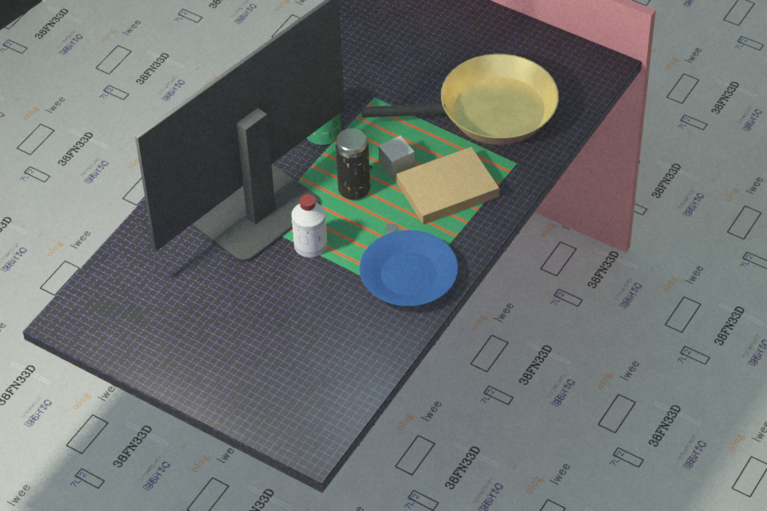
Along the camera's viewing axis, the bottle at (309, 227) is 3.99 metres out.
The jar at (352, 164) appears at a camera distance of 4.06 metres.
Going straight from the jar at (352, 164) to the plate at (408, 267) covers 0.23 metres.
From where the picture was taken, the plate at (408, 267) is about 4.03 metres away.
